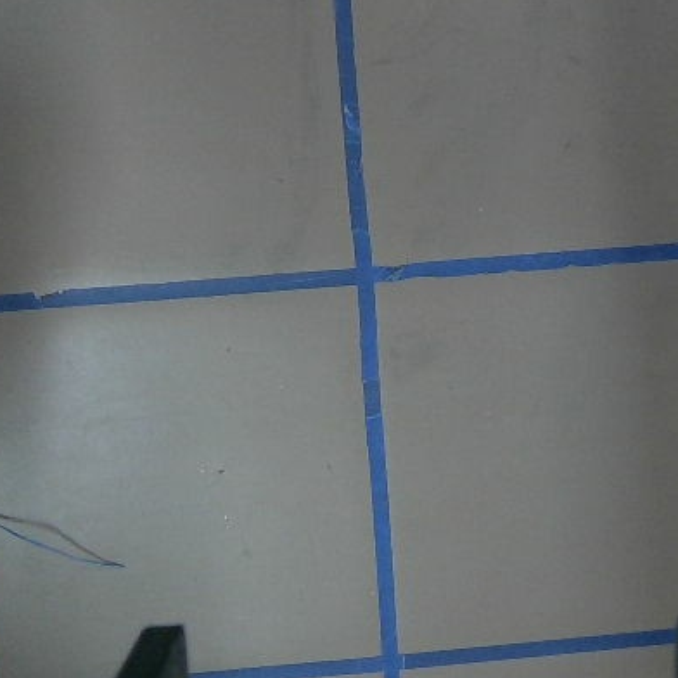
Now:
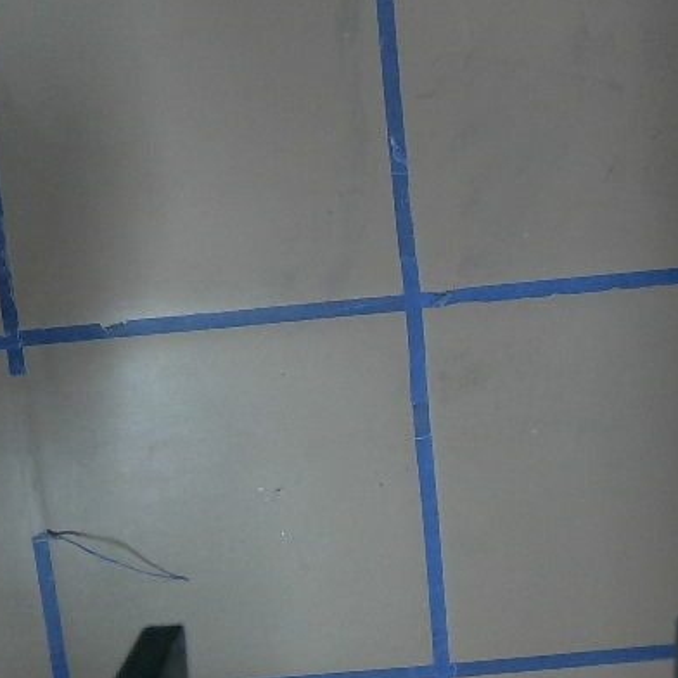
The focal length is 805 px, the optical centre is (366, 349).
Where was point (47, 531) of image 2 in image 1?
out of view
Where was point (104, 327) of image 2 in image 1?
[38, 297]
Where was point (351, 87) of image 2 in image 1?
[304, 51]
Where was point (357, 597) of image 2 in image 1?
[302, 585]
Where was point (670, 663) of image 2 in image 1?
[623, 653]
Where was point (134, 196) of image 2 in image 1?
[72, 158]
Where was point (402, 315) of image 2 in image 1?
[353, 290]
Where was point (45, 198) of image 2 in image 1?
out of view
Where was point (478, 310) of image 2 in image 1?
[431, 286]
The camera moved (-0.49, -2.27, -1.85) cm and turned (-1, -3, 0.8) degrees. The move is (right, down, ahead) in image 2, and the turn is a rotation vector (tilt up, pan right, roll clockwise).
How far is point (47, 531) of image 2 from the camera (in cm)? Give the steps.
In image 1: out of view, so can't triangulate
Depth ~ 50.9 cm
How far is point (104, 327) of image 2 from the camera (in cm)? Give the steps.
In image 1: (38, 297)
Lens distortion: small
Without the rotation = (38, 297) rotated by (1, 3, -0.8) degrees = (85, 288)
Parallax in y = 288 - 327 = -39 px
Pixels from centre = 288 - 349 = -61 px
Depth = (focal length * move down - pixels from centre * move ahead) / parallax = (805 * (-2.27) - (-61) * (-1.85)) / (-39) = (-1827.35 - 112.85) / (-39) = -1940.2 / (-39) = 49.7 cm
